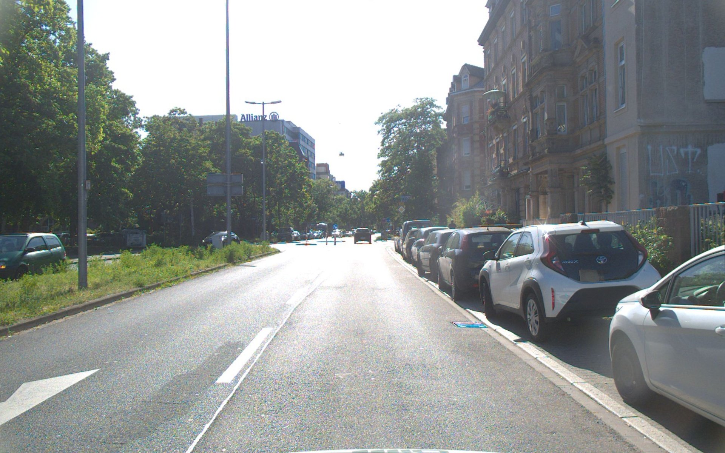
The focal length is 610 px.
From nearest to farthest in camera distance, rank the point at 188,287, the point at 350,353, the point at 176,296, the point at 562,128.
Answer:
1. the point at 350,353
2. the point at 176,296
3. the point at 188,287
4. the point at 562,128

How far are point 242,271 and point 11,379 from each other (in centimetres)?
1572

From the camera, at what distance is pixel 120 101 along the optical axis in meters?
48.0

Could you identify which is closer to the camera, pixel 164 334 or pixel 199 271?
pixel 164 334

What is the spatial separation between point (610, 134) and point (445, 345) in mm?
17913

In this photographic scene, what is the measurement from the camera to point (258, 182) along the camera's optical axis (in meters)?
75.3

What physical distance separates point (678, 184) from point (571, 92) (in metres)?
8.52

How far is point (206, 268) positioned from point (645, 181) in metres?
15.2

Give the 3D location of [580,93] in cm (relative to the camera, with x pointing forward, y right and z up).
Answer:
(2683, 932, 544)

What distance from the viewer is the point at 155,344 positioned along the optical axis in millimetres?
8022

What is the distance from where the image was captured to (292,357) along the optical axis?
24.0 feet

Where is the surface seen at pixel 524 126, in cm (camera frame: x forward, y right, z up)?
(3730, 952, 563)

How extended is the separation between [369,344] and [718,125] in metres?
17.8

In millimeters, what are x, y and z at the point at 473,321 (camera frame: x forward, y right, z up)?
(10486, 1811, -1623)

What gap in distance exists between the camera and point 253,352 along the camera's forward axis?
7608 millimetres

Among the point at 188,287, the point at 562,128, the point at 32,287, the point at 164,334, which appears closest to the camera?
the point at 164,334

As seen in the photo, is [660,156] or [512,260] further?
[660,156]

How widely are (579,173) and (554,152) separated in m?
1.43

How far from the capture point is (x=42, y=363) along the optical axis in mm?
6995

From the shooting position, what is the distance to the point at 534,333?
27.6ft

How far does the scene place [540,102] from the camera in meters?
29.4

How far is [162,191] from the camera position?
56.9 metres

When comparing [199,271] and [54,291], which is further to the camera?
[199,271]
